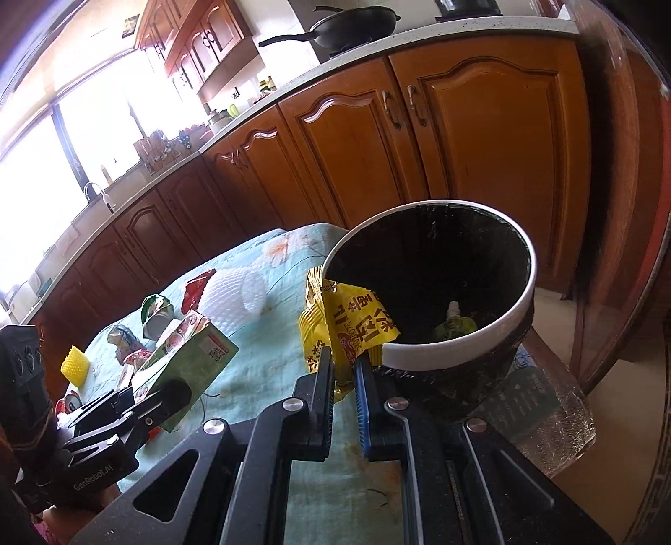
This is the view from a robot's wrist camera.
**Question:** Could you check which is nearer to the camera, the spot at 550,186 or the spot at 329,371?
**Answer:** spot at 329,371

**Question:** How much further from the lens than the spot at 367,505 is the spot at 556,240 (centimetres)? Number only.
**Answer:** 37.7

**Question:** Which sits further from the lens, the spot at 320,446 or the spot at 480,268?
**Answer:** spot at 480,268

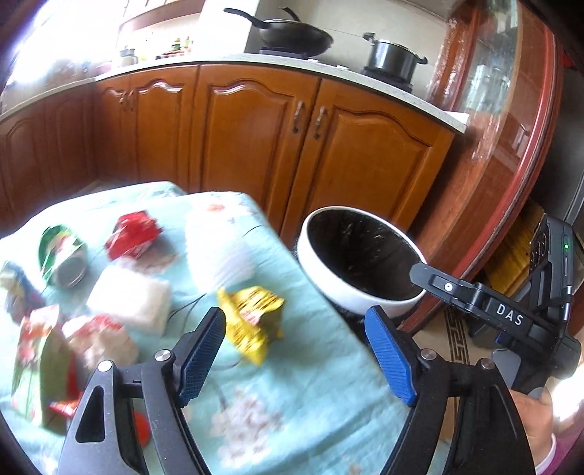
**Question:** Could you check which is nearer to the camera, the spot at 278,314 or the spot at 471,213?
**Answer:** spot at 278,314

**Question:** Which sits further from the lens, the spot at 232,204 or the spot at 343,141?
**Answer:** spot at 343,141

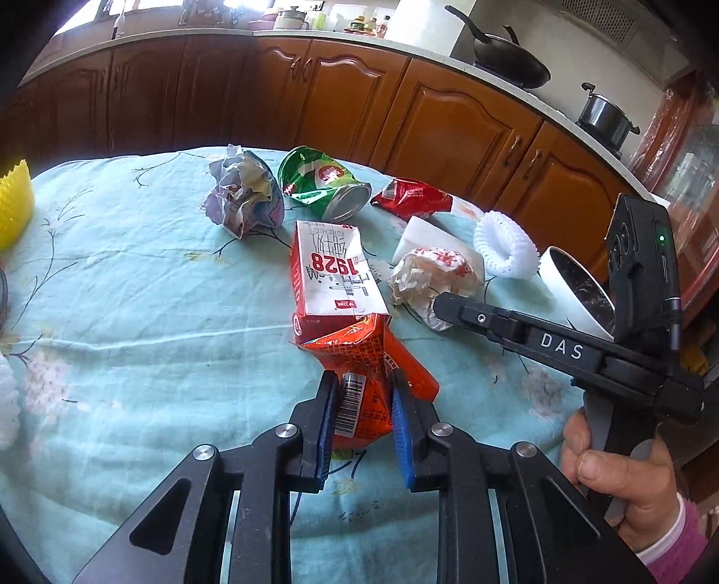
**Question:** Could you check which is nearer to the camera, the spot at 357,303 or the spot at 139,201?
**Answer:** spot at 357,303

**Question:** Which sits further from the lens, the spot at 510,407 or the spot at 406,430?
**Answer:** spot at 510,407

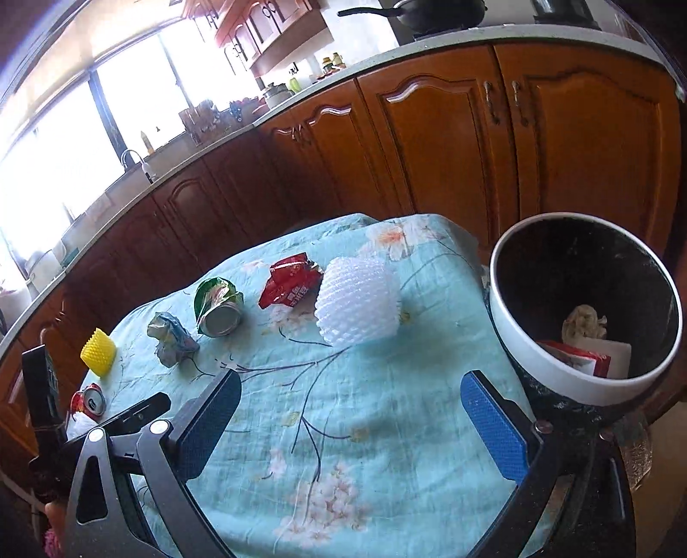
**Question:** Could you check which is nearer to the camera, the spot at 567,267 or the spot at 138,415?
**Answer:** spot at 138,415

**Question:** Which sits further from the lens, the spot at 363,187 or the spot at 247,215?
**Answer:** spot at 247,215

